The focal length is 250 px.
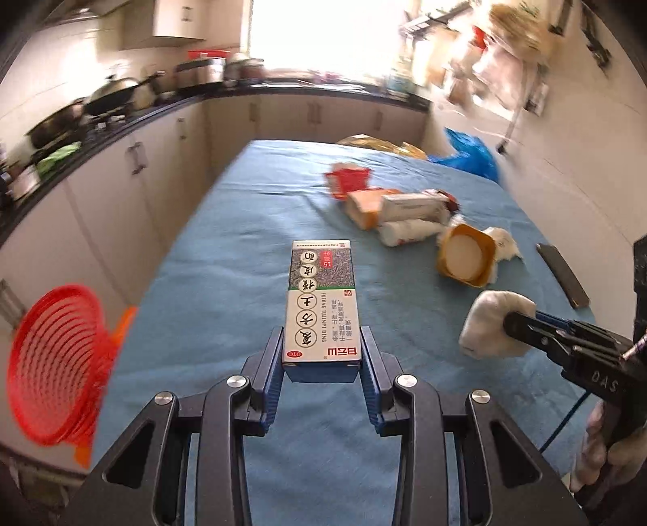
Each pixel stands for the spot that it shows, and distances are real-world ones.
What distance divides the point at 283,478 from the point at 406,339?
0.507ft

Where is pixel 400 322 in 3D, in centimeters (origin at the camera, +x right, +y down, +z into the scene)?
(7.4, 5.0, 22.1)

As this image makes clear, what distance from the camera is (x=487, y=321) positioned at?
150 mm

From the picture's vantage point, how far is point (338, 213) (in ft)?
1.114

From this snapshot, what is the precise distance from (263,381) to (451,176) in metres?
0.627

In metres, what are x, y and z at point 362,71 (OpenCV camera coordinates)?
(0.333, -1.583, 1.514)

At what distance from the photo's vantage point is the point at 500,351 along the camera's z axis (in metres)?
0.144

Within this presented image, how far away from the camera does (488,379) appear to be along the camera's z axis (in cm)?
17.8

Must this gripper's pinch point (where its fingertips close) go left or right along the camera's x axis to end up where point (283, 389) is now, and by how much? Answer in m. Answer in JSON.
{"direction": "left", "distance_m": 0.028}

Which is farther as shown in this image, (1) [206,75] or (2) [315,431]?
(1) [206,75]

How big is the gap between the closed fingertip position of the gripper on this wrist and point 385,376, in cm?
5.5

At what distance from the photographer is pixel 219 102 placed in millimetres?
1228

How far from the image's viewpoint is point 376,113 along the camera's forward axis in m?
1.297

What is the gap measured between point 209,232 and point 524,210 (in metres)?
0.862

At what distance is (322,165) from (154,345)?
418 millimetres

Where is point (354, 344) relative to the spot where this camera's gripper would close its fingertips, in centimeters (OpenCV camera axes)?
(1.5, -0.2, -2.6)

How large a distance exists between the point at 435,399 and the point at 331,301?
65 mm

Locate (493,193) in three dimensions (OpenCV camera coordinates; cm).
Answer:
(44.6, -19.5, 50.9)

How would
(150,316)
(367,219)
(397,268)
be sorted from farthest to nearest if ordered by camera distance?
(367,219), (397,268), (150,316)

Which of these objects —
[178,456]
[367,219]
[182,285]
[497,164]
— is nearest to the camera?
[178,456]

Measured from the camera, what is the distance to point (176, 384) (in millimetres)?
153

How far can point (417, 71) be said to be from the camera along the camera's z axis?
125.9 cm

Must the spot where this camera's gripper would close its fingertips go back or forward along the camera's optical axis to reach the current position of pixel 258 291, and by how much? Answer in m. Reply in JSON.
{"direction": "forward", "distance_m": 0.099}

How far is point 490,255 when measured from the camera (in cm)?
24.0

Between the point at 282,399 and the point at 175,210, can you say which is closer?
the point at 282,399

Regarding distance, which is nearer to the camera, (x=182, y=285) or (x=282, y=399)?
(x=282, y=399)

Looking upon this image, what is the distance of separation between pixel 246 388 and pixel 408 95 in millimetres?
2072
